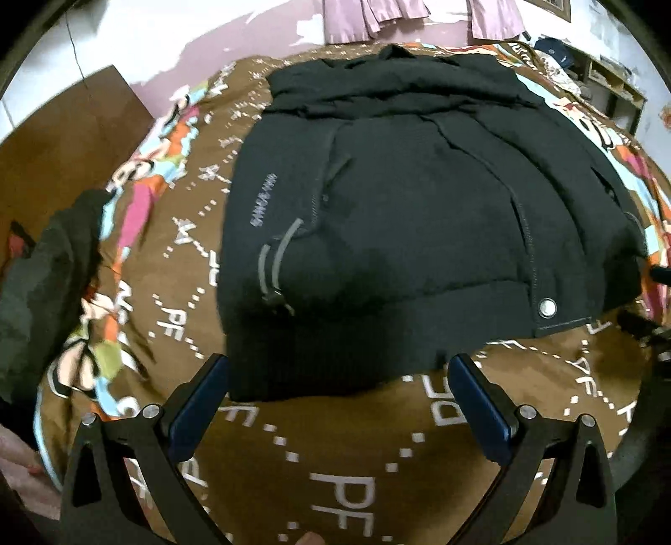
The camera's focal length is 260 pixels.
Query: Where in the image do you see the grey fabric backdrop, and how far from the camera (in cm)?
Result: I can't find the grey fabric backdrop in this picture.
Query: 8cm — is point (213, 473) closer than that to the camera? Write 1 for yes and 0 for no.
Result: 0
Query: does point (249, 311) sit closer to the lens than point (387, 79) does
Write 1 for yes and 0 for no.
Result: 1
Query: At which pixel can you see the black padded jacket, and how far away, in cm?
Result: (419, 217), 14.9cm
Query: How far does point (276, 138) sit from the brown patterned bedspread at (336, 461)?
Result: Looks like 28.5cm.
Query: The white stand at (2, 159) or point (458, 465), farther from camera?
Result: I don't see any white stand in this image.
